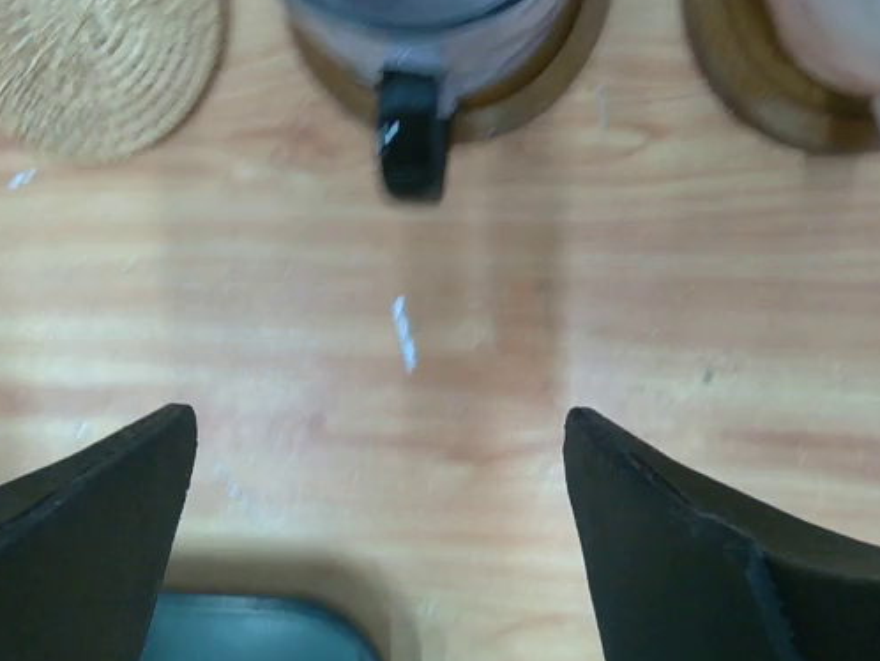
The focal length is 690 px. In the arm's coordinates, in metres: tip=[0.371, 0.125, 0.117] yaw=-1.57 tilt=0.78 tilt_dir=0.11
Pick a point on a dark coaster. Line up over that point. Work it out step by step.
Dark coaster: at (755, 78)
Going straight down, the gripper lands at: (417, 363)
Offset right in the image ≈ 0.108 m
Offset up in the image ≈ 0.095 m
Image right, in the arm's axes = (cos(yaw), sin(yaw)) = (cos(-1.57), sin(-1.57)) = (0.001, -1.000)
Image up, in the arm's axes = (-sin(yaw), cos(yaw)) = (1.000, 0.001)
Move = offset right * image right + offset up * image up = 0.108 * (0.001, -1.000) + 0.095 * (1.000, 0.001) = (0.095, -0.108) m
New position = tip + move = (0.371, 0.125) + (0.095, -0.108) = (0.466, 0.017) m
Length of the move = sqrt(0.095^2 + (-0.108)^2) = 0.144 m
Lined up already (within 0.02 m)? 0.144 >= 0.02, so no
